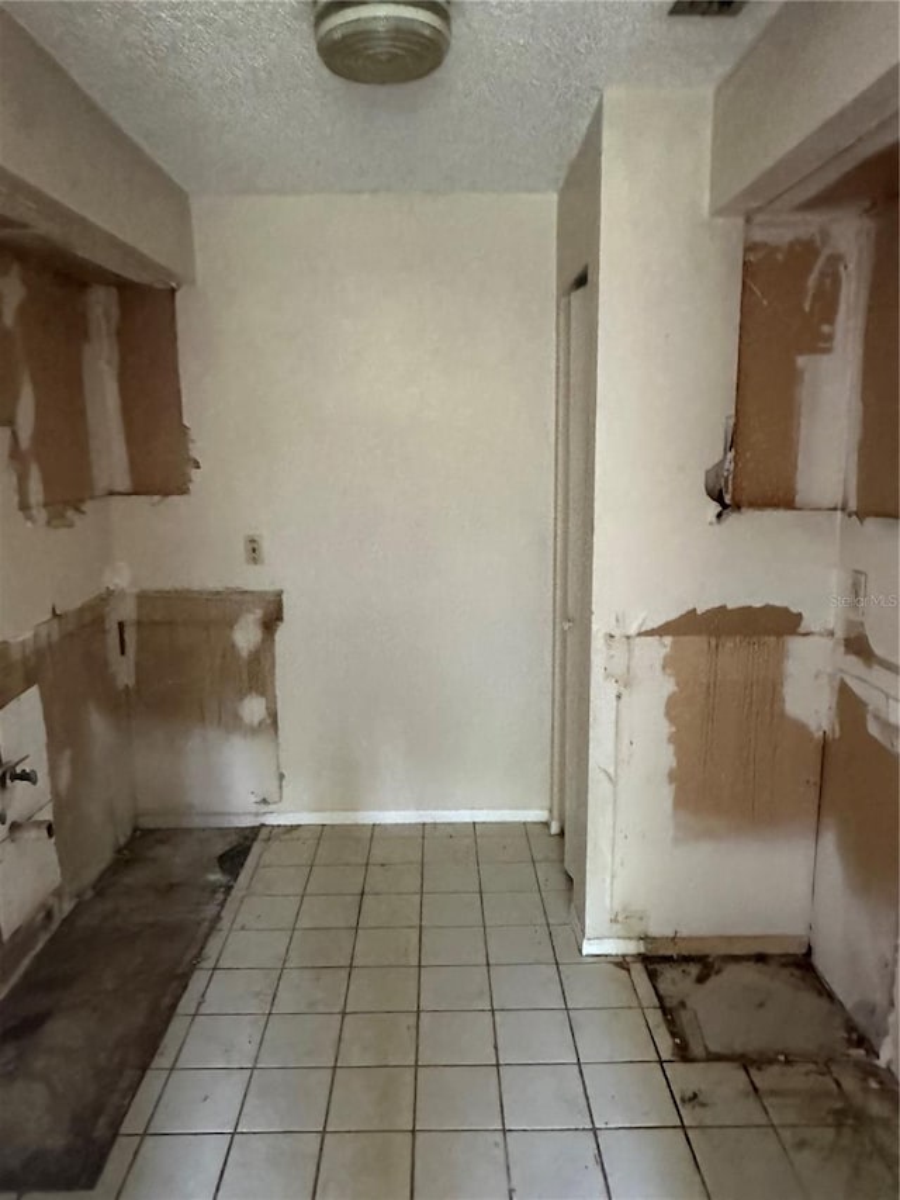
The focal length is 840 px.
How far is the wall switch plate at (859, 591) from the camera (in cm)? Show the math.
Edge pixels: (858, 569), (857, 608)
Real size ≈ 10.3 cm
Size in pixels = √((858 - 857)² + (608 - 569)²) = 39 px
Distance = focal length · real size / size in pixels = 840 · 10.3 / 39 = 221.8 cm
